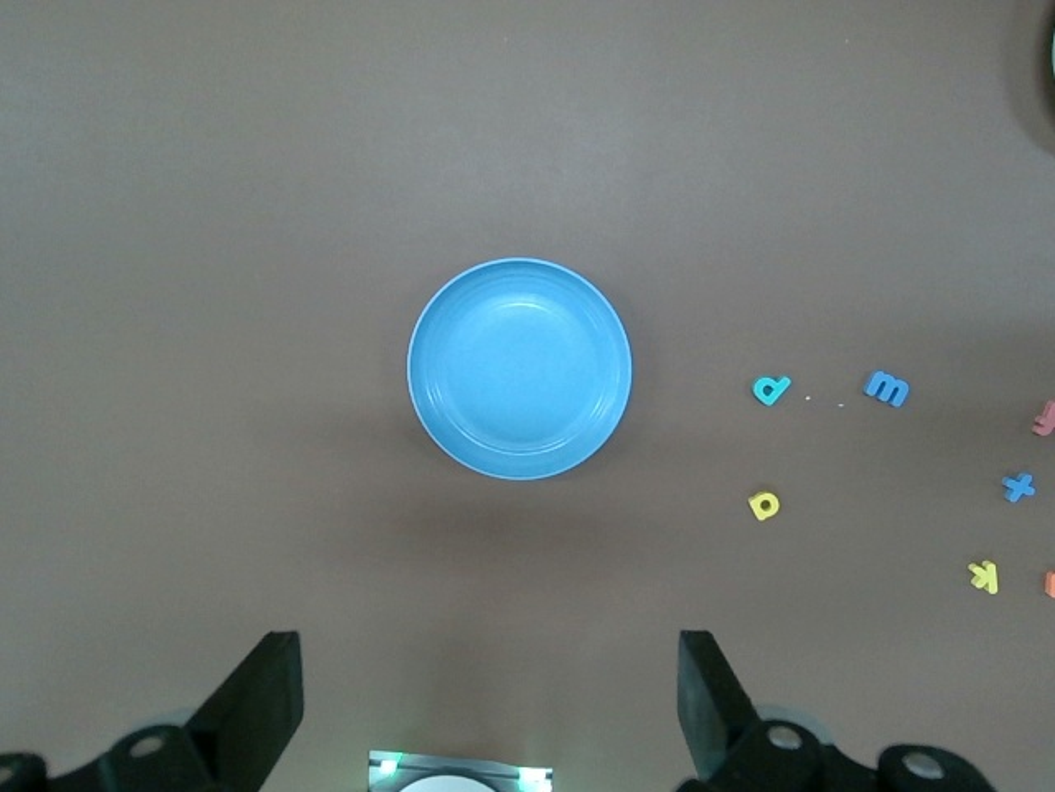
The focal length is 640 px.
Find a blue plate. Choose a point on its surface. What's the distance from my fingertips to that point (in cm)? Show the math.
Where the fingertips would meet: at (492, 644), depth ~ 16.4 cm
Blue plate: at (518, 362), depth ~ 57.9 cm
Ahead = object depth - fingertip depth = 57.9 - 16.4 = 41.5 cm
Right of the fingertips ~ -0.2 cm
Down from the fingertips ~ -9.9 cm
Straight-line distance = sqrt(ahead**2 + right**2 + down**2) = sqrt(41.5**2 + (-0.2)**2 + (-9.9)**2) = 42.7 cm
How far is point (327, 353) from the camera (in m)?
0.583
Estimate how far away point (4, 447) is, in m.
0.601
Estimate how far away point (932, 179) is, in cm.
55.2
